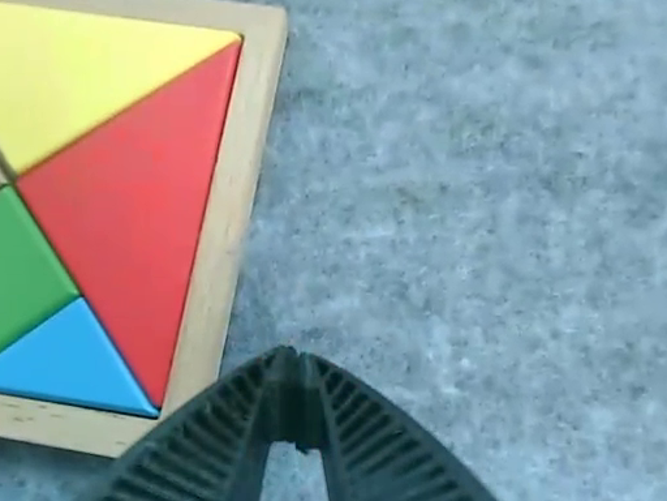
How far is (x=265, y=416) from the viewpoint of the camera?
0.107 meters

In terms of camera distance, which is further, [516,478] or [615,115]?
[615,115]

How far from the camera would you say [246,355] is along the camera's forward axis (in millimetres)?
143

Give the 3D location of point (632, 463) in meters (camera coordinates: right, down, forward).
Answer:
(0.068, 0.049, 0.135)

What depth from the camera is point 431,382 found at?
0.461 ft

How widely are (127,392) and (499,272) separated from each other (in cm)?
9.3

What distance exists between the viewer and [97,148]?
0.486 ft

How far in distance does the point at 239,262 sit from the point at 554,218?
0.081 metres

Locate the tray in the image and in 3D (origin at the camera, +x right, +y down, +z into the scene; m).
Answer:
(235, 200), at (-0.024, -0.012, 0.145)

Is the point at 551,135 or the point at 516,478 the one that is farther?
the point at 551,135

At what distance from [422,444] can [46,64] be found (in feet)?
0.438

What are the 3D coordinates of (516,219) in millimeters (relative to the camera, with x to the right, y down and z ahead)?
(47, -8, 150)

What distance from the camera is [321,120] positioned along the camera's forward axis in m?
0.158

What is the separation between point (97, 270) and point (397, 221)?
0.075 meters

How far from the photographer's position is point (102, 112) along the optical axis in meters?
0.150

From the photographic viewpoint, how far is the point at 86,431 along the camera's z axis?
5.20 inches

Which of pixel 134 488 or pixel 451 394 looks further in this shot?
pixel 451 394

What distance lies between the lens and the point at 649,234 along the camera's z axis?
0.484 ft
